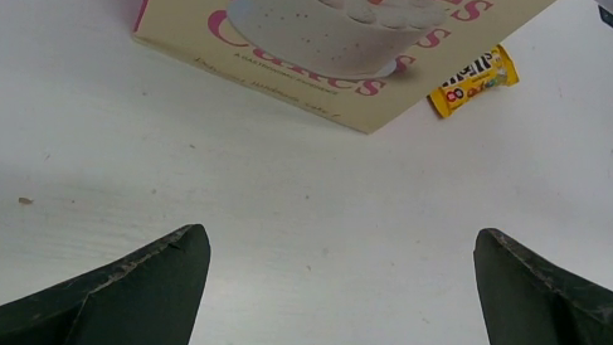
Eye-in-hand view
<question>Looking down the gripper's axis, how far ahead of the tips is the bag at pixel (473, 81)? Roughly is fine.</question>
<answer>The bag at pixel (473, 81): 33 cm.</answer>
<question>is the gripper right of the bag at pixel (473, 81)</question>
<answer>Nope.</answer>
